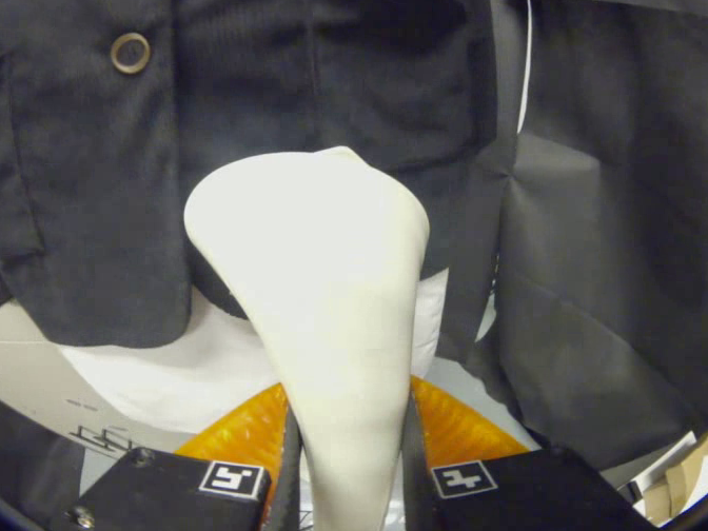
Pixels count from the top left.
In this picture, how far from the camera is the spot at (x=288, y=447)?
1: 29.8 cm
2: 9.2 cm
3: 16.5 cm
2
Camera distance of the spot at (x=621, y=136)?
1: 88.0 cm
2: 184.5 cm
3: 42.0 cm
3
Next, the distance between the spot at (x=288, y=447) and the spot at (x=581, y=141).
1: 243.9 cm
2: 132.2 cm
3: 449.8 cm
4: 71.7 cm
4
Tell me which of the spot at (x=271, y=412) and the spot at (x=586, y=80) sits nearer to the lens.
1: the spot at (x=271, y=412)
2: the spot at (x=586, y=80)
1
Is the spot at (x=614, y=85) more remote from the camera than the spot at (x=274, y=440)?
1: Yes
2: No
1
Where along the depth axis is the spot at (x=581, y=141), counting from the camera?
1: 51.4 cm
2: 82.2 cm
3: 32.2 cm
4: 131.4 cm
1
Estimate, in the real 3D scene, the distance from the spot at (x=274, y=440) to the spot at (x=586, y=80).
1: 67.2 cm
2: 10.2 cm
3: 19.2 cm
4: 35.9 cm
1
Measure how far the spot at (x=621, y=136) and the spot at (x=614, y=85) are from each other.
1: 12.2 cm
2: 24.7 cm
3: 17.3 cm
1
